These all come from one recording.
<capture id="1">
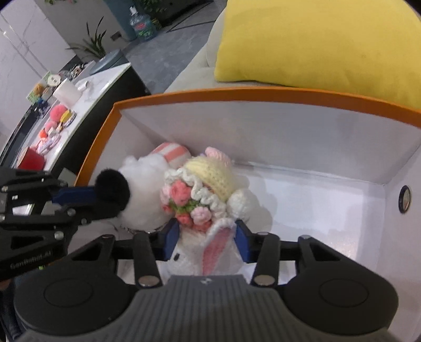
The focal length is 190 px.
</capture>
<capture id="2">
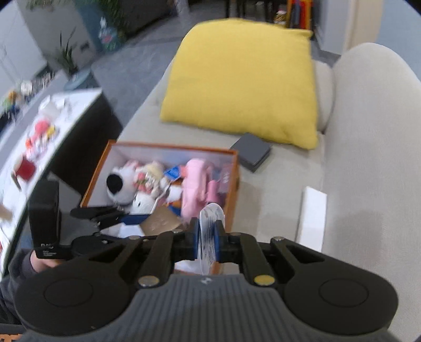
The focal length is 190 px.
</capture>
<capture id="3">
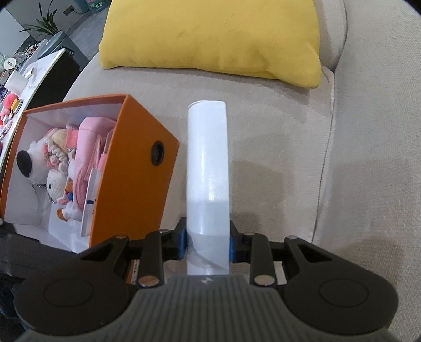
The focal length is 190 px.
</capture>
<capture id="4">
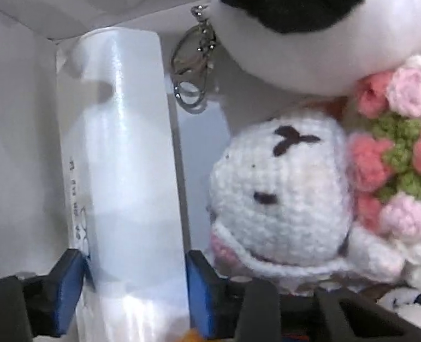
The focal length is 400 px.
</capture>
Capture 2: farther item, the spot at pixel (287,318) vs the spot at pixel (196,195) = the spot at pixel (196,195)
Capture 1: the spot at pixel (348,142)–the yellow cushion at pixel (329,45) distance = 168 mm
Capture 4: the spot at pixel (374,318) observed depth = 78 mm
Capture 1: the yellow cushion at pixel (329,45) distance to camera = 176 mm
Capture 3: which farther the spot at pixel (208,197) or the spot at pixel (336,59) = the spot at pixel (336,59)
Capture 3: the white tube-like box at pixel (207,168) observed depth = 120 mm
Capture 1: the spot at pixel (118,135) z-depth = 202 mm
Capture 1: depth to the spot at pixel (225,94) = 127 mm
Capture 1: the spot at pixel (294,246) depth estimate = 82 mm
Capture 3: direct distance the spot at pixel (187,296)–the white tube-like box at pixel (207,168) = 82 mm
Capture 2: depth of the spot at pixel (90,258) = 64 mm
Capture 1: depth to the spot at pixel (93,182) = 182 mm
